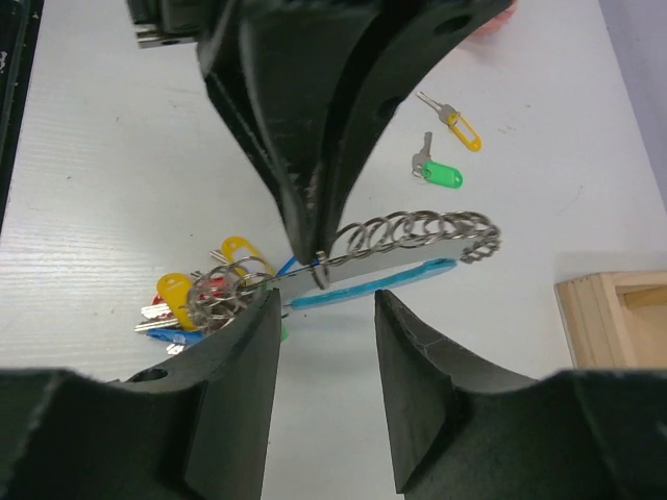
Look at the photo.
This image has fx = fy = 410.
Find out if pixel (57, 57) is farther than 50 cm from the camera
nope
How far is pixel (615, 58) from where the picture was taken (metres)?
roughly 0.586 m
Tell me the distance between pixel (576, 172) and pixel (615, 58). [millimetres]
roughly 247 mm
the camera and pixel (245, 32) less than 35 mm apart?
nope
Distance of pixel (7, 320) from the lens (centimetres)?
roughly 24.6 cm
